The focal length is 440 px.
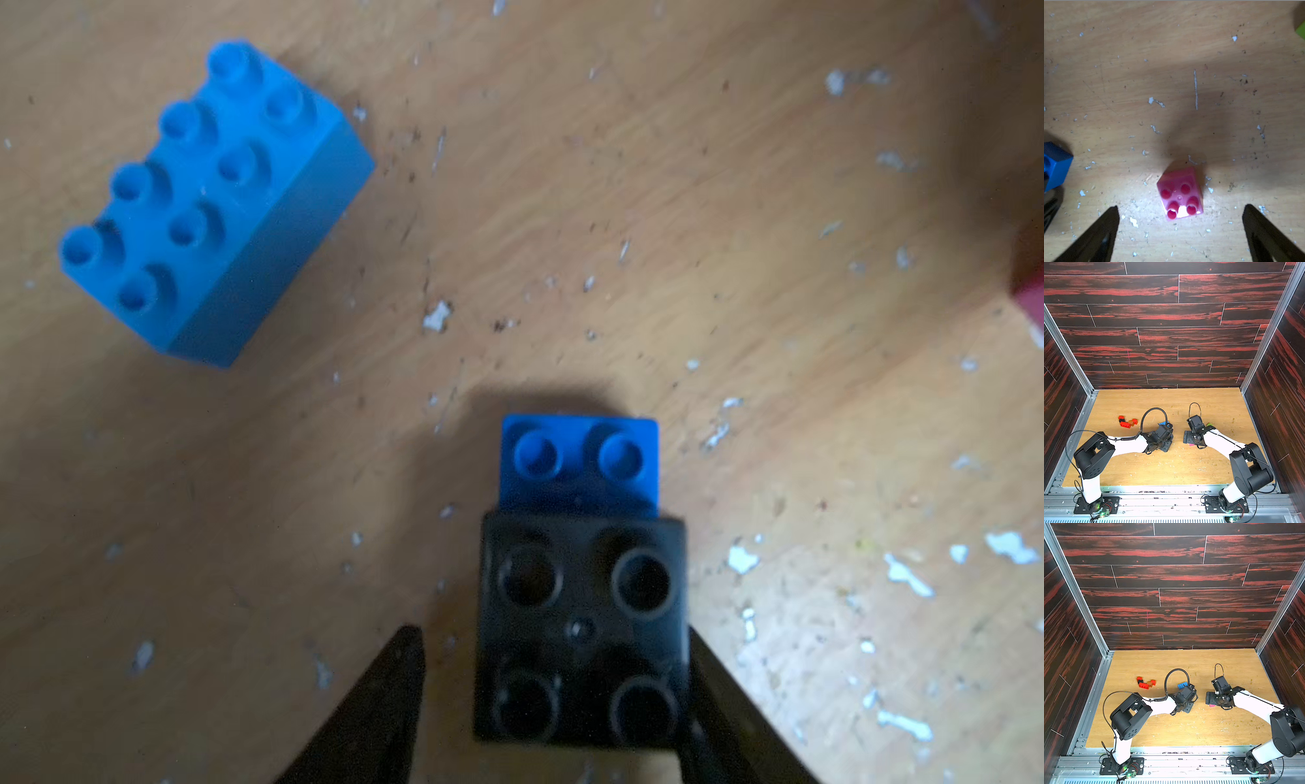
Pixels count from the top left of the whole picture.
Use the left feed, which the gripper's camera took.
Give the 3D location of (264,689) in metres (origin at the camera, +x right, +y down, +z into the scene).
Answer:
(-0.058, 0.063, 0.101)

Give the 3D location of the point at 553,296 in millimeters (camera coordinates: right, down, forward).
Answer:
(8, -21, 107)

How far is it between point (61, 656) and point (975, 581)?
0.687 feet

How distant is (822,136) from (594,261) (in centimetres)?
6.4

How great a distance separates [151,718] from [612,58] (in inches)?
7.26

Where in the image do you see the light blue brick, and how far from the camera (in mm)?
[212,204], 94 mm

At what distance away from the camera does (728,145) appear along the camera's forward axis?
0.11 m

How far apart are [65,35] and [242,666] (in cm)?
15.9

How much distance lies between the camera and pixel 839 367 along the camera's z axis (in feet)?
0.33

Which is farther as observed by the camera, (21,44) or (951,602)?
(21,44)

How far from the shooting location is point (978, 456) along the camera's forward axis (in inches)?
3.83

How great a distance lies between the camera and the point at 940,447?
98 millimetres

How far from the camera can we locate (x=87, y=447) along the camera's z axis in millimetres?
110

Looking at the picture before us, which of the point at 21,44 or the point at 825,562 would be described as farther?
the point at 21,44

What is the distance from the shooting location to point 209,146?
0.312 ft

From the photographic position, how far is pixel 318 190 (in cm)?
10.1

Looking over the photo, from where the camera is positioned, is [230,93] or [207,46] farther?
[207,46]

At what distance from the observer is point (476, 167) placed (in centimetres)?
11.1
